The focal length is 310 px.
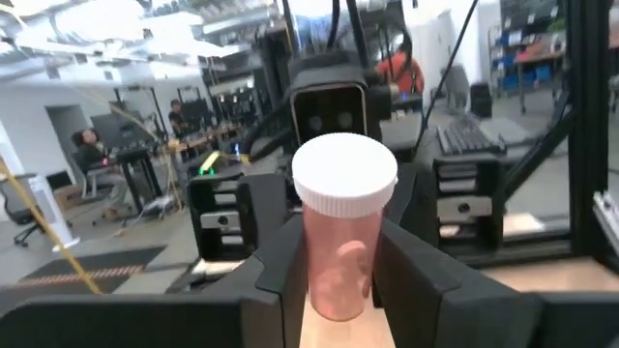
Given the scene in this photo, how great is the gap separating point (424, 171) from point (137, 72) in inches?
226.83

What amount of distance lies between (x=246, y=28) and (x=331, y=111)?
17.589 feet

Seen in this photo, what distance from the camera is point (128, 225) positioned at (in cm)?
398.5

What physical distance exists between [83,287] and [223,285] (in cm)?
333.1

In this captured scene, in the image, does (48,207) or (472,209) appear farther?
(48,207)

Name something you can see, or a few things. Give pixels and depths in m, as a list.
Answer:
- pink bottle [344,237]: 0.081 m

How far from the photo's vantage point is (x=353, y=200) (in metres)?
0.071

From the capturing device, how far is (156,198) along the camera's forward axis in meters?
4.247

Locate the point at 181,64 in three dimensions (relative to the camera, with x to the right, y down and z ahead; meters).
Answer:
(-2.082, -1.795, 4.965)

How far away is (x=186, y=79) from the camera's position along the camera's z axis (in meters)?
5.037

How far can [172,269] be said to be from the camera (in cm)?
261.6

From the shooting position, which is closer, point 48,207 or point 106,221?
point 48,207

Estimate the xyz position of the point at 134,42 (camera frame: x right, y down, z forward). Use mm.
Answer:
(-2724, -2075, 4773)

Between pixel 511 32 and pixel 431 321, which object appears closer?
pixel 431 321

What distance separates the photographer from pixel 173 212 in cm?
414.6

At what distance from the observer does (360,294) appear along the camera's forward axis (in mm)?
103

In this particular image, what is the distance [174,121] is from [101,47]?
151.9cm

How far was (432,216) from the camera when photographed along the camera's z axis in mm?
161
